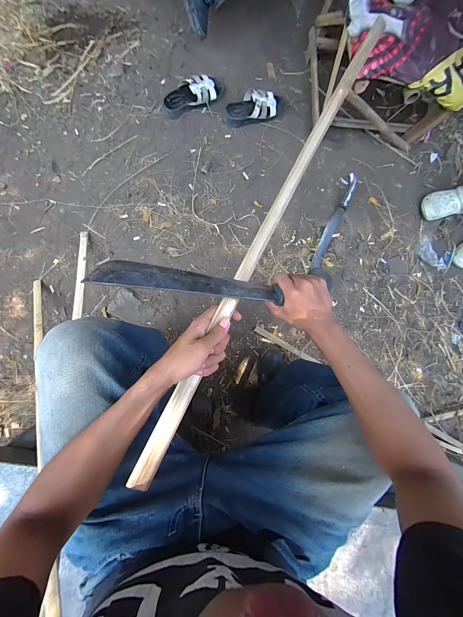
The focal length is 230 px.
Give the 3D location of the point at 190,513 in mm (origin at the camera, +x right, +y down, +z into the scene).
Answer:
(-62, 308, 341)

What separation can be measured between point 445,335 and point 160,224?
1319 mm

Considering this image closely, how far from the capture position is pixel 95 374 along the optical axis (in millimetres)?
348

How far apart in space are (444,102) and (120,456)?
1.361 meters

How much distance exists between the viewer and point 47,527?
26.3 cm

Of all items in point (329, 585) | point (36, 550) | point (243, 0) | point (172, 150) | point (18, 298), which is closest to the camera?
point (36, 550)

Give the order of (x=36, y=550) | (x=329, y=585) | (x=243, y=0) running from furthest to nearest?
(x=243, y=0) → (x=329, y=585) → (x=36, y=550)

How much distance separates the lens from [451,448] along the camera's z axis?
0.902m

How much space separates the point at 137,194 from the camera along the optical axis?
2.910 feet

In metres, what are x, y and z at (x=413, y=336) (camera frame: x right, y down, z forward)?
(0.771, 0.119, 0.962)

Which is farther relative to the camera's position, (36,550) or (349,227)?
(349,227)

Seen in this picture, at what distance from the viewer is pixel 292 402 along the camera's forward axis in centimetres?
58.2

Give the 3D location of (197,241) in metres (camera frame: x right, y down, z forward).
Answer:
(-0.134, -0.265, 0.893)

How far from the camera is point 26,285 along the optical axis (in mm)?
838

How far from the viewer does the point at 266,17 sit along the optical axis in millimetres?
1031

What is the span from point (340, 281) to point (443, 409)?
0.689 metres

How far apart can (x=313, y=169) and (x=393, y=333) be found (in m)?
0.762

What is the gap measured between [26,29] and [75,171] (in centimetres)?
73.9

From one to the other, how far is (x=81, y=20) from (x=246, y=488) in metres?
1.810

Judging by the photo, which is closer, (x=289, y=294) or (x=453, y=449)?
(x=289, y=294)

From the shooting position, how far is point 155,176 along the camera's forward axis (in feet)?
2.947

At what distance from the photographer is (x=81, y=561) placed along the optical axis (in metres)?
0.344

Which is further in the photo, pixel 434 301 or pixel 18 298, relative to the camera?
pixel 434 301
